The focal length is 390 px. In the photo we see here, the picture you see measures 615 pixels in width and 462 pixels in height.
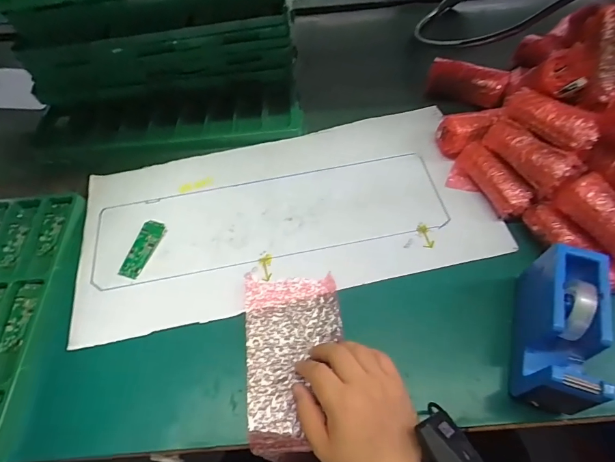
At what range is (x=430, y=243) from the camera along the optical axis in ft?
1.468

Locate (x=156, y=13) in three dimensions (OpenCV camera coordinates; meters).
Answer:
(-0.208, -0.301, 0.532)

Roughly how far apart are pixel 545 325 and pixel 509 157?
8.24 inches

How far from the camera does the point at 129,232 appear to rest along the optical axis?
474 mm

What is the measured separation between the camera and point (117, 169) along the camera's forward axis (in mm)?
529

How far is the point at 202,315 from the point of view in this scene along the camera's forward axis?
1.358ft

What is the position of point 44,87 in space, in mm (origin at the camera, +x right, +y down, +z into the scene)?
(-384, -209, 561)

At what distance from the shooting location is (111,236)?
474 mm

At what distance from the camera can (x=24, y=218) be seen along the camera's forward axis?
494 mm

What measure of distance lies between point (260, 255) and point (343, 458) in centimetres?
22.5

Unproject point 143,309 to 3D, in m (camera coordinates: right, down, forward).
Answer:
(-0.181, 0.087, 0.425)

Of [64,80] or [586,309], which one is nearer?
[586,309]

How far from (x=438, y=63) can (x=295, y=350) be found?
0.455 m

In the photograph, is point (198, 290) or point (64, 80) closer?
point (198, 290)

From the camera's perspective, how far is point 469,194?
491 millimetres

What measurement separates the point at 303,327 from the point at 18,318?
31.3 cm

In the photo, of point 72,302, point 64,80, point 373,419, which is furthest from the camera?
point 64,80

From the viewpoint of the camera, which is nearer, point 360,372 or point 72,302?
point 360,372

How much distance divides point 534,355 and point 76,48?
660mm

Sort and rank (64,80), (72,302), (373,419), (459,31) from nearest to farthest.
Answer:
(373,419), (72,302), (64,80), (459,31)

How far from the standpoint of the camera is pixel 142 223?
479 mm

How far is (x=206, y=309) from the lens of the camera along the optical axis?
1.372ft

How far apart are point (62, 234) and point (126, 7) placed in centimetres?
31.8
